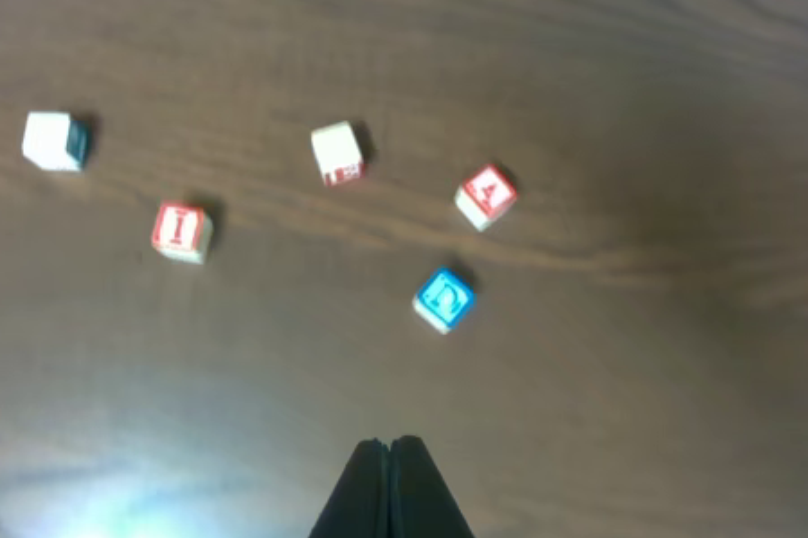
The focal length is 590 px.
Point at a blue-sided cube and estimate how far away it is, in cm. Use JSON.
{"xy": [445, 299], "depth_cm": 40.3}
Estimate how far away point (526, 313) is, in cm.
43.2
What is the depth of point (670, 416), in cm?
41.9
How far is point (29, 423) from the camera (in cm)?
40.1
